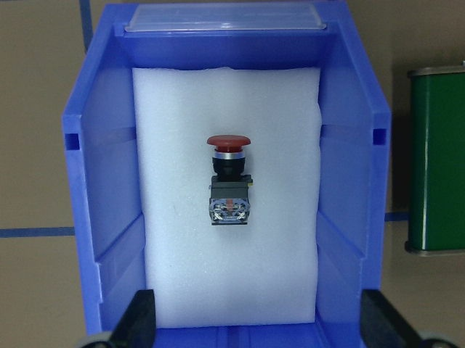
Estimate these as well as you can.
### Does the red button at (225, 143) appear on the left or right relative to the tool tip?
For the red button at (225, 143), it's left.

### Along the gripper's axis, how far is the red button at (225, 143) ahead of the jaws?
Roughly 132 mm ahead of the tips.

